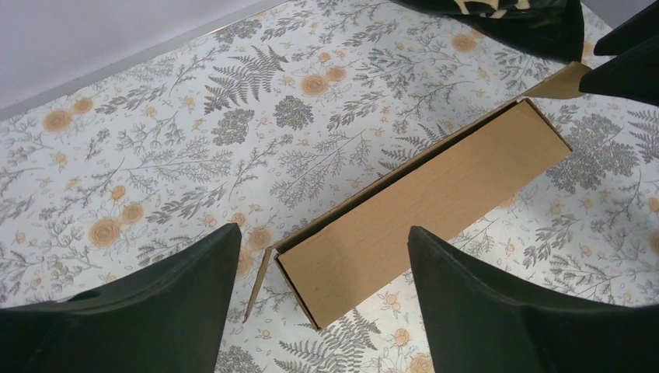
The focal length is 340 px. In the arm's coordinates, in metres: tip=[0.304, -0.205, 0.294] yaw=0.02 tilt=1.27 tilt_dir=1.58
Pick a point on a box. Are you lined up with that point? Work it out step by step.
Box: at (342, 256)
Spot straight below the gripper: (325, 268)
Offset right in the image: about 0.012 m
Offset up in the image: about 0.009 m
Image right, in the arm's axes = (cos(yaw), sin(yaw)) = (cos(0.02), sin(0.02)) = (1.000, 0.020)
Image up, in the arm's axes = (-sin(yaw), cos(yaw)) = (-0.020, 1.000)
Move = offset right * image right + offset up * image up = 0.012 * (1.000, 0.020) + 0.009 * (-0.020, 1.000) = (0.012, 0.009) m
Goal = tip + move = (0.304, -0.205) + (0.012, 0.009) = (0.316, -0.196) m
Distance to move = sqrt(0.012^2 + 0.009^2) = 0.015 m
Lined up (within 0.02 m)? 0.015 < 0.02, so yes
